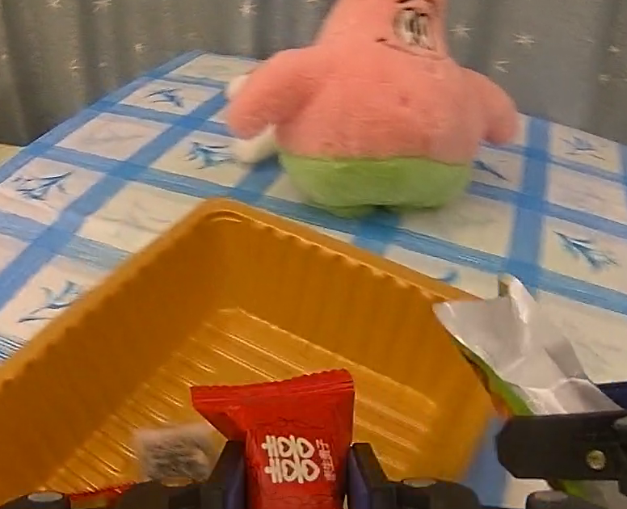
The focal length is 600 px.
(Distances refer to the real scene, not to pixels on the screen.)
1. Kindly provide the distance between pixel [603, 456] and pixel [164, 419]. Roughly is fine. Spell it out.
twenty-five centimetres
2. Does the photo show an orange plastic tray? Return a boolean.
true
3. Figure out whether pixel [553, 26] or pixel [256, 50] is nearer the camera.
pixel [553, 26]
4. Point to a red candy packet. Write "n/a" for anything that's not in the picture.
[297, 473]
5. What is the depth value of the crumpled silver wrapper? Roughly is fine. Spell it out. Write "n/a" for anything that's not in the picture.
eighteen centimetres
